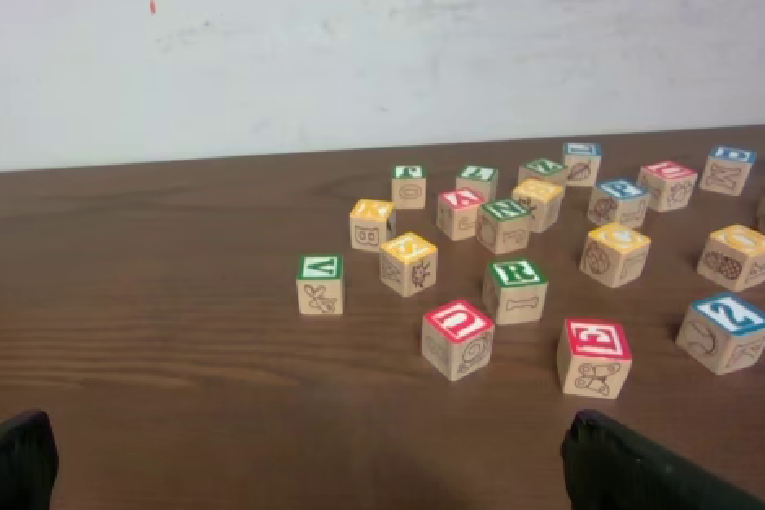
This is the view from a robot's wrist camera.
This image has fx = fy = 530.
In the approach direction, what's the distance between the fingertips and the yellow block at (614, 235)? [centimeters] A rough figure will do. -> about 26 cm
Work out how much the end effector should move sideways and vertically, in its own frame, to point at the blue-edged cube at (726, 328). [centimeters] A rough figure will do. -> right: 23 cm, then down: 9 cm
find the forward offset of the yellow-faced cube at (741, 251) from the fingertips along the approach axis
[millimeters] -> about 233 mm
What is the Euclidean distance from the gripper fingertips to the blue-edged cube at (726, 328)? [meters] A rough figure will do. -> about 0.29 m
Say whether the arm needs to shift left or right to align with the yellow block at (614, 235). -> right
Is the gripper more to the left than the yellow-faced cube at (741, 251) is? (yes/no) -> yes
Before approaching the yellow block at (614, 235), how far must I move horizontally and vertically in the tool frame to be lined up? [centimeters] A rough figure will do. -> right: 21 cm, then down: 8 cm
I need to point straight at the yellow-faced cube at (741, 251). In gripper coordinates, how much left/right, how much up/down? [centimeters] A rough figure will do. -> right: 28 cm, then down: 7 cm
